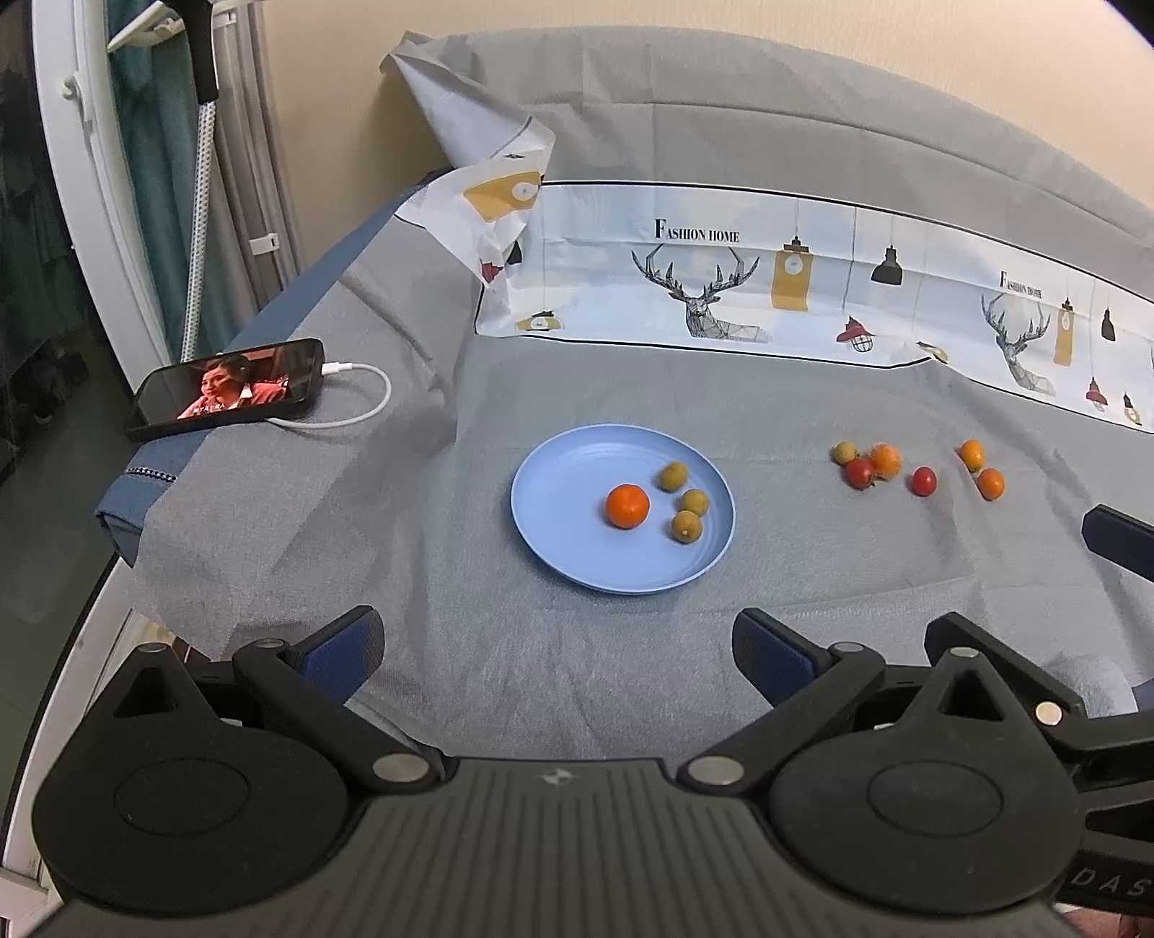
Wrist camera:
[request] If I pad the canvas so the phone ends up centred, which side needs the extra padding, left or right?
[reply] Left
[request] Should a rope on the grey cloth located at (x=278, y=529) be pulled leftwards to centre it in the frame?
[reply] No
[request] If the image were flipped left-to-right, on which side of the red tomato located at (x=923, y=483) would the phone be, left or right?
[reply] Right
[request] From the camera's viewpoint, on which side of the red tomato located at (x=923, y=483) is the orange fruit located at (x=627, y=506) located: right or left?
[reply] Left
[request] Moving the phone and the red tomato located at (x=923, y=483) only sideways so that one eclipses the other as seen from the camera, which does the eclipsing, the red tomato located at (x=923, y=483) or the phone?
[reply] The phone
